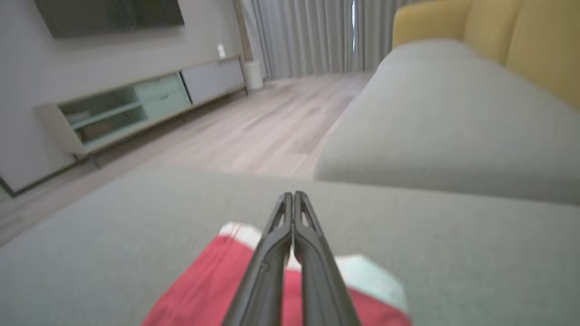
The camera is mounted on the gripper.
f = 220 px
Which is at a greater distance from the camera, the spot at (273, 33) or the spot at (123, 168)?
The spot at (273, 33).
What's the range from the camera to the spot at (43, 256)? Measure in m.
0.29 metres.
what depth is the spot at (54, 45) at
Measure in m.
1.47 metres.
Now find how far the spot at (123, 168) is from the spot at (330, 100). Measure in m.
1.77 metres.
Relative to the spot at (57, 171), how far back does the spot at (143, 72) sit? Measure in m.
0.43 metres.
